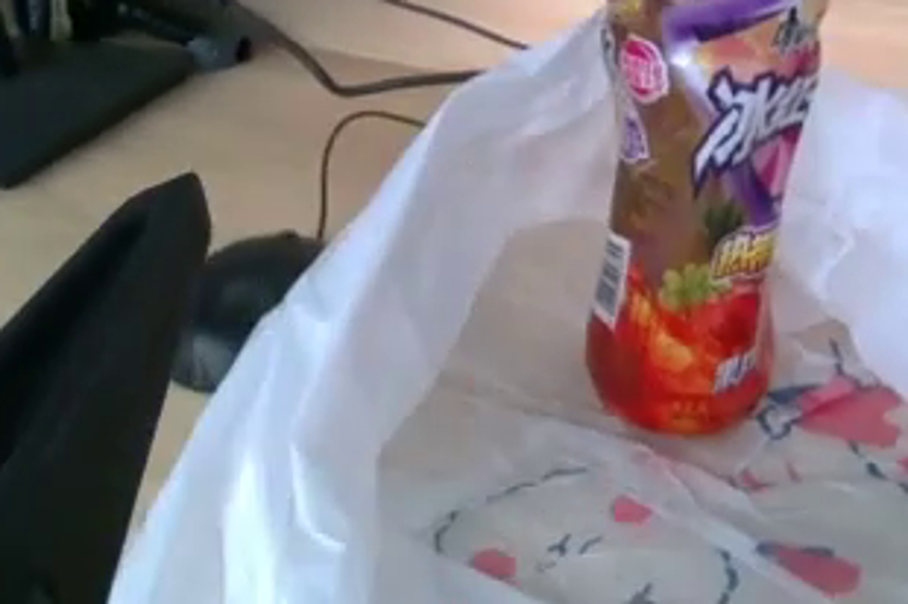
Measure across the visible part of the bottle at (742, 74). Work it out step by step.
Physical size ≈ 6.1 cm
Opposite edges: (608, 55), (817, 86)
Apparent size = √((817 - 608)² + (86 - 55)²) = 211 px
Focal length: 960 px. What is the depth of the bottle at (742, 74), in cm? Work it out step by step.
Distance from the camera = focal length · physical size / apparent size = 960 · 6.1 / 211 = 27.8 cm
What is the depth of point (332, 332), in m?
0.26
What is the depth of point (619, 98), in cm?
29.0
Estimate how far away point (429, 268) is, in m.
0.31
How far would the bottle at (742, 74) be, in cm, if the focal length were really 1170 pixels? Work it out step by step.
Distance from the camera = focal length · physical size / apparent size = 1170 · 6.1 / 211 = 33.8 cm
